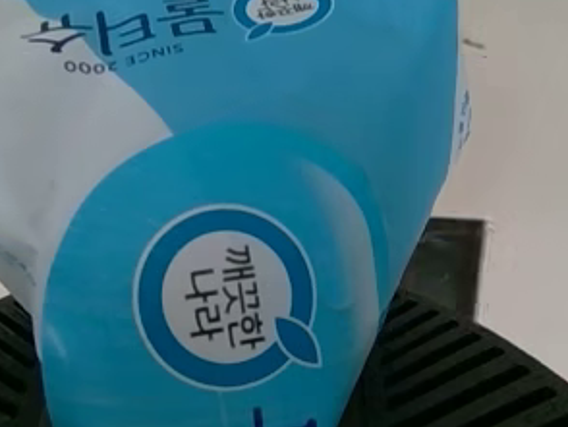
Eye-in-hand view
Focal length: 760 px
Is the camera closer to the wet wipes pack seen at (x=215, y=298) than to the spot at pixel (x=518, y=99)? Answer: Yes.
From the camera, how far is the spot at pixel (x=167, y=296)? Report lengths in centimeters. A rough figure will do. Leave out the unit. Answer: 8
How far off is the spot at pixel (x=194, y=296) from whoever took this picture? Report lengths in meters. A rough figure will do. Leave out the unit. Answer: 0.08
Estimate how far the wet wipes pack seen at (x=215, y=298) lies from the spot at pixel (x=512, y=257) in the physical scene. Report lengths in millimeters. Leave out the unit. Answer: 182
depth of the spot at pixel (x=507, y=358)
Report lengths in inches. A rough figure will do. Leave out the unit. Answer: 4
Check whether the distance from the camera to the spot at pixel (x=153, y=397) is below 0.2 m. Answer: Yes.
